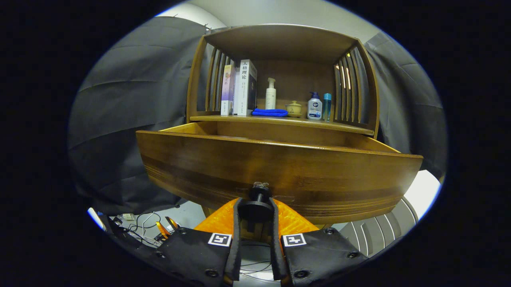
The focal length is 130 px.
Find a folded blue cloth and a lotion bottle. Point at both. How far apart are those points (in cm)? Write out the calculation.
Folded blue cloth: pixel (270, 113), depth: about 47.6 cm
Lotion bottle: pixel (314, 106), depth: about 48.8 cm
Difference across the image: about 19.9 cm
Depth difference = 48.8 - 47.6 = 1.2 cm
Straight-line distance = sqrt(difference across the image^2 + depth difference^2) = sqrt(19.9^2 + 1.2^2) = 19.9 cm
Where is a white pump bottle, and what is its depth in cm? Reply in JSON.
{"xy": [270, 94], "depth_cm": 51.0}
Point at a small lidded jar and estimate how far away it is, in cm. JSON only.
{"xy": [294, 107], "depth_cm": 50.9}
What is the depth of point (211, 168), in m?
0.15
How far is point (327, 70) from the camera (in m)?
0.49
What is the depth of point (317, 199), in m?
0.15
